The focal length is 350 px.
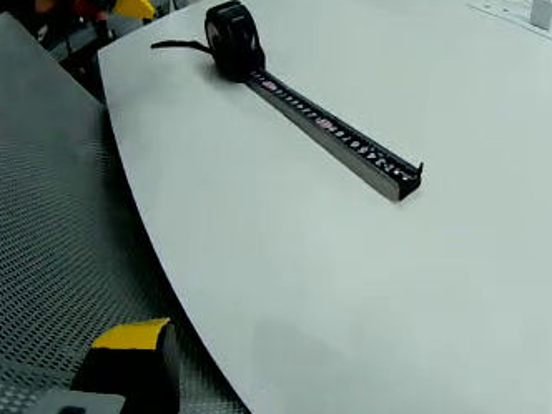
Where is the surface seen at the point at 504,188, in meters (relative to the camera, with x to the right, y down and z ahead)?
(0.175, -0.011, 0.232)

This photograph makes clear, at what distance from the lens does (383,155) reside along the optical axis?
0.851 feet

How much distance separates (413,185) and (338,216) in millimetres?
60

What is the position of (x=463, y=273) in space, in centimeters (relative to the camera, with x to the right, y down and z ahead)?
(11.7, 4.6, 20.1)

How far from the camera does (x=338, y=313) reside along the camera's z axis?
20.8 cm

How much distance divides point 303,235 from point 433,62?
27.4cm

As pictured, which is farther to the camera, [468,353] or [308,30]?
[308,30]

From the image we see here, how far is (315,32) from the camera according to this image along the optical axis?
456mm

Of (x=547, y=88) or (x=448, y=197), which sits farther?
(x=547, y=88)

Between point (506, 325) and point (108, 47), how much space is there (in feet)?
2.478

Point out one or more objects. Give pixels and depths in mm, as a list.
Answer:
- case (231, 35): 359 mm

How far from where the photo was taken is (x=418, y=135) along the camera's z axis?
0.288m

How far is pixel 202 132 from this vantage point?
351 millimetres

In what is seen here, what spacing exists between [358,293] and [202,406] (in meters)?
0.121

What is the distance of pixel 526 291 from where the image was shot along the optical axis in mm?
180

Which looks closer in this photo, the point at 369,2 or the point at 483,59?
the point at 483,59

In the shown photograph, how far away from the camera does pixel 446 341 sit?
0.179m

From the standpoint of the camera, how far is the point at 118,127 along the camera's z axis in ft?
1.302
